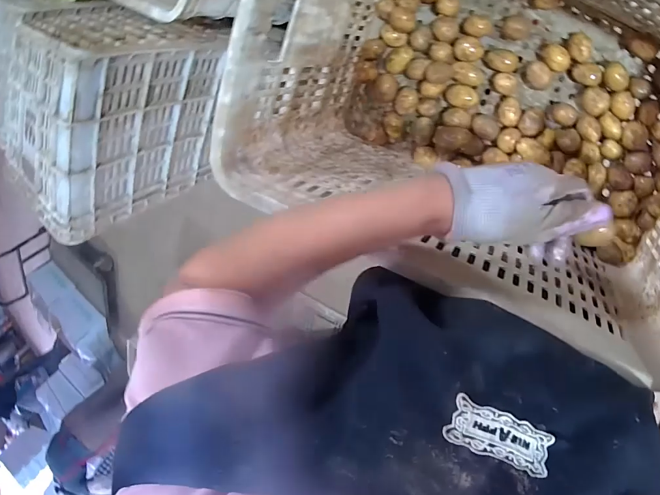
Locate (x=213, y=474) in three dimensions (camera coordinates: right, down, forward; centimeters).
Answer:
(-6.2, 10.5, 16.5)

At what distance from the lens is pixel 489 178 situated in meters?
0.258

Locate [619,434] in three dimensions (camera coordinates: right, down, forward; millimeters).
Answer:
(176, 116, 181)

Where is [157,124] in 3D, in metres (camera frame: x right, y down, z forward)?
(-0.291, -0.204, 0.599)

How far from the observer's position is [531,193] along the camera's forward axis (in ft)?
0.818

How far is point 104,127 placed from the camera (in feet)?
1.639

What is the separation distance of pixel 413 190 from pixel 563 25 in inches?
15.05

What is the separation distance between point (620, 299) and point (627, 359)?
0.130 meters

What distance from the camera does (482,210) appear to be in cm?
25.2

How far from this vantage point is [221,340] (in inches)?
9.70

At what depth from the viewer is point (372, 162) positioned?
1.775ft

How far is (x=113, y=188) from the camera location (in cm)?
58.1

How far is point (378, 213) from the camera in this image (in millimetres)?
279

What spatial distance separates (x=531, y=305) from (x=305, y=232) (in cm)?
20.6

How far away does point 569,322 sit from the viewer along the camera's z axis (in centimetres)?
31.0
